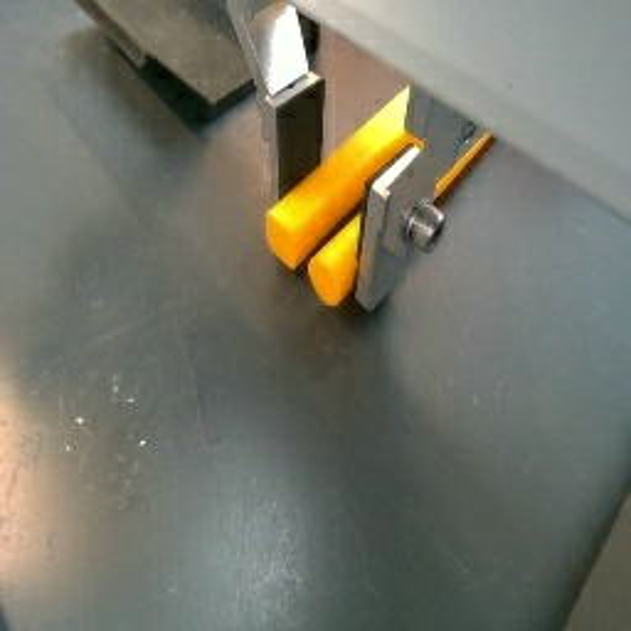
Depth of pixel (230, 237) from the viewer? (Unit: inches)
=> 6.5 in.
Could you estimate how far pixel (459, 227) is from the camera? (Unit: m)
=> 0.165 m.
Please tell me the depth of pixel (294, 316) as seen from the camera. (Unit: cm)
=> 14.7 cm.
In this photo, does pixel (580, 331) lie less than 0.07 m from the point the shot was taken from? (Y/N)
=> N.
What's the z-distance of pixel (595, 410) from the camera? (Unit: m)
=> 0.128 m.
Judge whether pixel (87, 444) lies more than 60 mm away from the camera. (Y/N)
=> Y.
